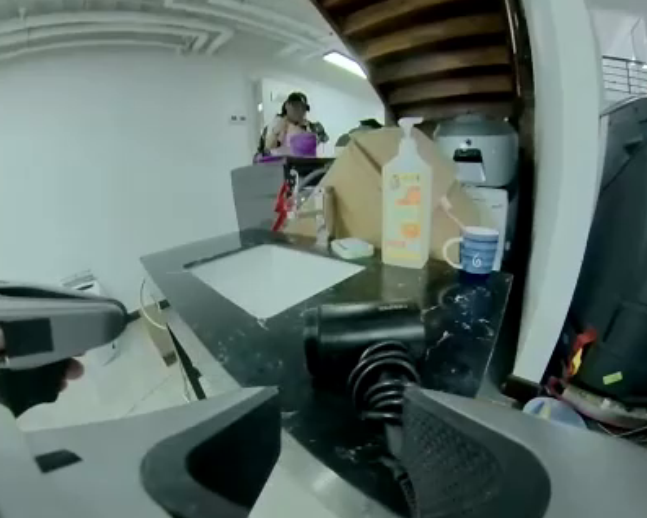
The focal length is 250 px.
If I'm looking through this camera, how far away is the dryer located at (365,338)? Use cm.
21 cm.
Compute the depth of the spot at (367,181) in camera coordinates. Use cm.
60 cm.
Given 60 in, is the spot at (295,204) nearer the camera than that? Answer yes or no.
Yes.
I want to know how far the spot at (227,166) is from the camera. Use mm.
2600 mm.
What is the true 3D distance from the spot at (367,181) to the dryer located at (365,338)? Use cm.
47 cm.
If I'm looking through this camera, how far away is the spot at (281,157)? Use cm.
105 cm.
